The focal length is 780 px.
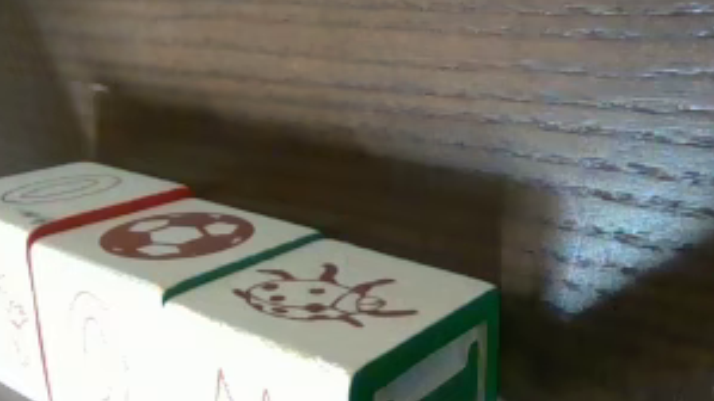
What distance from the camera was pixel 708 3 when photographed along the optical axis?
0.246ft

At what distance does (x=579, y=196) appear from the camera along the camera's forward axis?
0.089 metres

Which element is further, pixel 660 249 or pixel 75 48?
pixel 75 48

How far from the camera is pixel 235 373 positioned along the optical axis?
90mm

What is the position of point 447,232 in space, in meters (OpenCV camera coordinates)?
(0.013, 0.004, 0.104)

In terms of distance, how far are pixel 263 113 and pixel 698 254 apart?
69mm

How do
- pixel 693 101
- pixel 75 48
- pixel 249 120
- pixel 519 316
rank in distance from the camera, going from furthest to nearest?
pixel 75 48, pixel 249 120, pixel 519 316, pixel 693 101

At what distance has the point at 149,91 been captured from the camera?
5.53 inches

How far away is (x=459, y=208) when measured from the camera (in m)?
0.101

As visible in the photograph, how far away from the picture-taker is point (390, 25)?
4.03 inches

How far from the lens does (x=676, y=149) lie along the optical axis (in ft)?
0.263

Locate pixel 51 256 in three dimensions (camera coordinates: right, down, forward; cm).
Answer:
(-4.1, 0.8, 11.2)

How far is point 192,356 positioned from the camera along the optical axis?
95 millimetres

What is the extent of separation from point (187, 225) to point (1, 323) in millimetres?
33

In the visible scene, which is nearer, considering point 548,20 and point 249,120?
point 548,20

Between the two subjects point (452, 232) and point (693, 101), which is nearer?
point (693, 101)

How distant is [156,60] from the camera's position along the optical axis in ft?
0.449

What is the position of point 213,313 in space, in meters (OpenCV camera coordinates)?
(-0.016, 0.013, 0.094)

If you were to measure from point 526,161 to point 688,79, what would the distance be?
0.073ft

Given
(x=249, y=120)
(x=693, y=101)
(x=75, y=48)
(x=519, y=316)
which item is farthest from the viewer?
(x=75, y=48)

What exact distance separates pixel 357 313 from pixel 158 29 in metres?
0.068

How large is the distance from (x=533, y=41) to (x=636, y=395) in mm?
44
